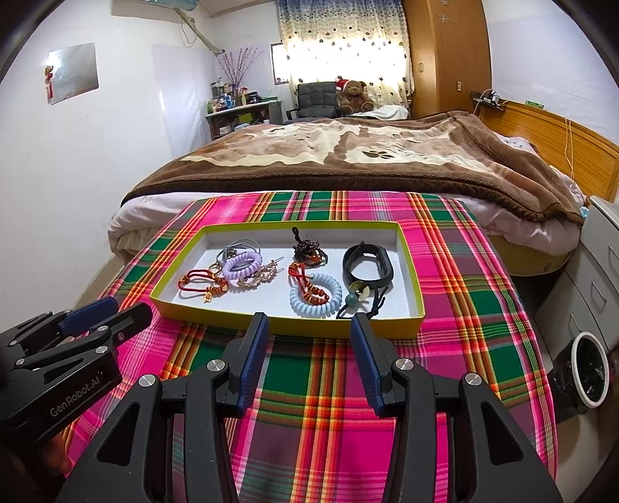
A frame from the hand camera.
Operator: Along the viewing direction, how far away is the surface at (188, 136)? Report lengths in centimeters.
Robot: around 180.2 cm
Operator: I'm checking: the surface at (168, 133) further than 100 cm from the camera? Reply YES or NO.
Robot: YES
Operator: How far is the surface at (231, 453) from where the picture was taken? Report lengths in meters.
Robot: around 0.128 m
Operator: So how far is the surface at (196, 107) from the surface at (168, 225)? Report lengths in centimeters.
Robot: around 218.5 cm
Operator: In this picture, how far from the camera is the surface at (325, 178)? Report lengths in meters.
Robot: around 0.551 m
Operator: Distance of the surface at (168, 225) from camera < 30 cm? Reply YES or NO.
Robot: NO
